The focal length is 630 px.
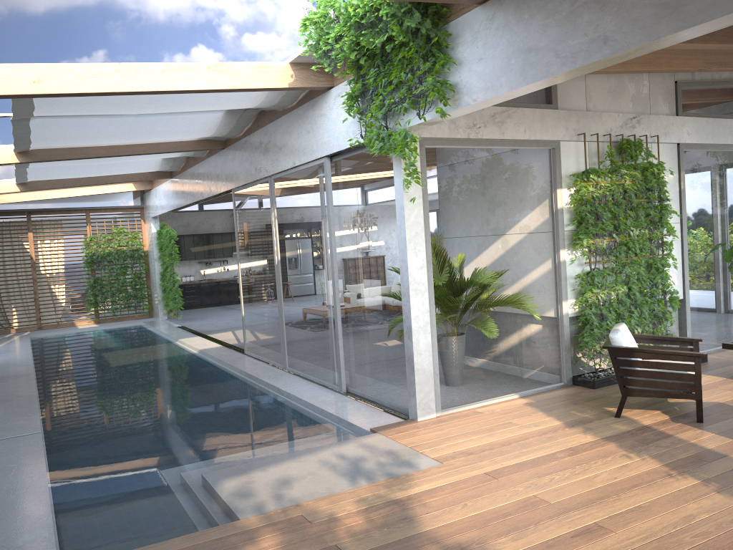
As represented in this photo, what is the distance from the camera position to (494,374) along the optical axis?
647 cm

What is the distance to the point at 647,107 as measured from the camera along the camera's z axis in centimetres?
749

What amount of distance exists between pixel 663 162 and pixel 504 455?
439 centimetres

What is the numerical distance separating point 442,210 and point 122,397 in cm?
495

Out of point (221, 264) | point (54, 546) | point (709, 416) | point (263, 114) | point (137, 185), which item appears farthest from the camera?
point (221, 264)

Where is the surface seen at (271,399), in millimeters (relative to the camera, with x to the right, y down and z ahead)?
(-1133, 1484, 7583)

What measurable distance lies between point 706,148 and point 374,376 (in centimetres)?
511

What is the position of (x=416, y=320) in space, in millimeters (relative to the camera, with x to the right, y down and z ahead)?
(472, 425, 5939)

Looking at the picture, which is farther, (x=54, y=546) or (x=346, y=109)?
(x=346, y=109)

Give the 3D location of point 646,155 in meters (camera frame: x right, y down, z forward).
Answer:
(3.16, -1.34, 7.15)

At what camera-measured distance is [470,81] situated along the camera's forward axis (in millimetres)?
4863

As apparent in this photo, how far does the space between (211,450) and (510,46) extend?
424cm

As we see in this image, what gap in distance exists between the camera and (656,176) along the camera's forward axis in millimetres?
7348

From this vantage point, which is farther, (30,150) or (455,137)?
(30,150)

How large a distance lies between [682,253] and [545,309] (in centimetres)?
233

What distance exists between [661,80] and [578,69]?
435cm

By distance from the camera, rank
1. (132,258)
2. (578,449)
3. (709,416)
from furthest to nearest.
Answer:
(132,258), (709,416), (578,449)

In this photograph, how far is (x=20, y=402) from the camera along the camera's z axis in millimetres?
7999

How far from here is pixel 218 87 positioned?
6313mm

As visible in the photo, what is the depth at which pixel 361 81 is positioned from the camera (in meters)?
6.11

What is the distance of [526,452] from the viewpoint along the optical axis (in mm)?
4924

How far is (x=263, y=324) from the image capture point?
9.63 meters

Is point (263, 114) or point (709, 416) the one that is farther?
point (263, 114)
